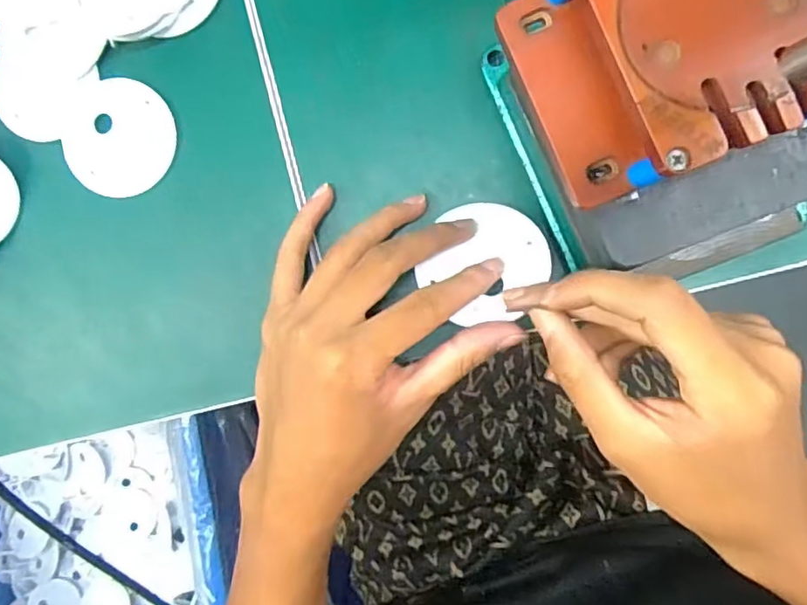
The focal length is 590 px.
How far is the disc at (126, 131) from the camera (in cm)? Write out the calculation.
Edges: (119, 77), (119, 199)
True size ≈ 6.7 cm
Size in pixels = 199 - 77 = 122 px
Depth = focal length * true size / size in pixels = 590 * 6.7 / 122 = 32.4 cm
